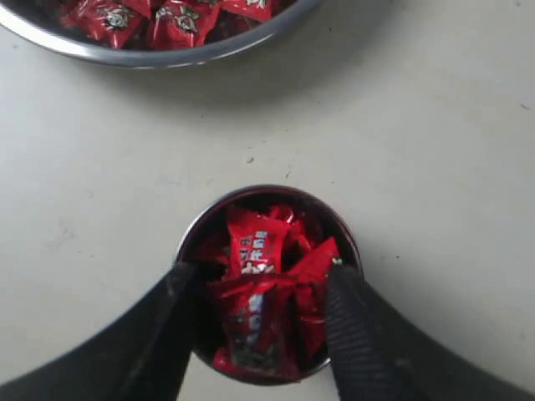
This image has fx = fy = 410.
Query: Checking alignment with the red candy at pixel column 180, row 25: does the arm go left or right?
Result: left
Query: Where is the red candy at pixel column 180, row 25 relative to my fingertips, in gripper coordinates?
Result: 0.041 m to the left, 0.073 m up, 0.120 m forward
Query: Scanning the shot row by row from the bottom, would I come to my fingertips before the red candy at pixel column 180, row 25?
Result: yes
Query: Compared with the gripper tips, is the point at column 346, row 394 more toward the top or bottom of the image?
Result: bottom
